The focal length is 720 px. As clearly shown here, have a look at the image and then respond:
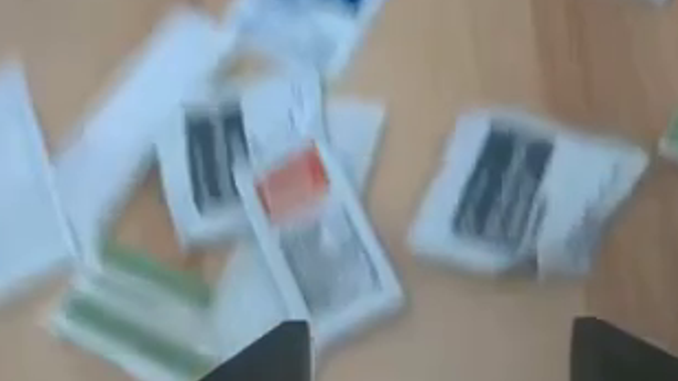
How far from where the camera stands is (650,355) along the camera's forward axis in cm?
8.6

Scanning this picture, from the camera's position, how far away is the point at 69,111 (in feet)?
0.840

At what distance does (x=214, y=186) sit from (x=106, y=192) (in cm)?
3.9

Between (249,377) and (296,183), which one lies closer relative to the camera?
(249,377)

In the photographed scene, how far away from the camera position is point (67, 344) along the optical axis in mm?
221

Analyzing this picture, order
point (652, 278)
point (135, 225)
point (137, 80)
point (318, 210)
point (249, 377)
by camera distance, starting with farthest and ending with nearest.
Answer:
point (137, 80), point (135, 225), point (318, 210), point (652, 278), point (249, 377)

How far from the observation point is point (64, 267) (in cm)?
23.1

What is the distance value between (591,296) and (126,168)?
151 millimetres

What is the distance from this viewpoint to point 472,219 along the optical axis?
0.197 metres

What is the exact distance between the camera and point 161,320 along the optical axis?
0.214 meters

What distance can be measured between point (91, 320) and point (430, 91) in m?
0.125

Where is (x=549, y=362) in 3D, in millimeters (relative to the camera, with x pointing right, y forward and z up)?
(55, 181, -45)

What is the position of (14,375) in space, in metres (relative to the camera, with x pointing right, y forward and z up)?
(-0.100, 0.222, -0.057)

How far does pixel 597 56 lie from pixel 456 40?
1.70 inches

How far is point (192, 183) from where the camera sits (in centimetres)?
22.8

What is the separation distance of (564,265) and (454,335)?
0.035 meters

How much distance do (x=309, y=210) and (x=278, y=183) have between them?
0.047ft

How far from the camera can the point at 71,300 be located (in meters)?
0.225

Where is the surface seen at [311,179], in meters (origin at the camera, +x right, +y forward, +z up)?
(-0.008, 0.213, 0.003)

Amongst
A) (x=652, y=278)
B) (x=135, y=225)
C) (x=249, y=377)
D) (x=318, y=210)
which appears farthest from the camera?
(x=135, y=225)

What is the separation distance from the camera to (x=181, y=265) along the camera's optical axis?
0.722 ft

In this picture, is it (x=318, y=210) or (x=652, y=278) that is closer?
(x=652, y=278)

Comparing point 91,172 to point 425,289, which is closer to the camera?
point 425,289
